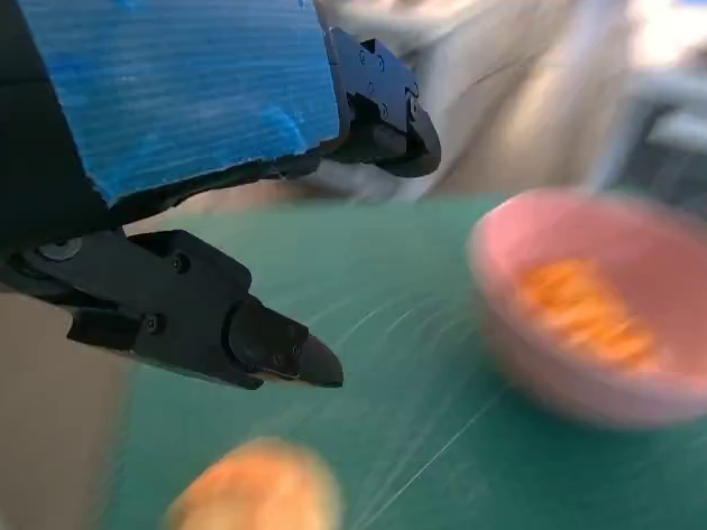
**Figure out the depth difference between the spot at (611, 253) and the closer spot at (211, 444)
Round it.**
0.11m.

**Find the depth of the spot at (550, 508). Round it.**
0.26m.

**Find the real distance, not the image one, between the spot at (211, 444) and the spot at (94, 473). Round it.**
0.07m.

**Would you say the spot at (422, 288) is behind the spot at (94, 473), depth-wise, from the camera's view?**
Yes.

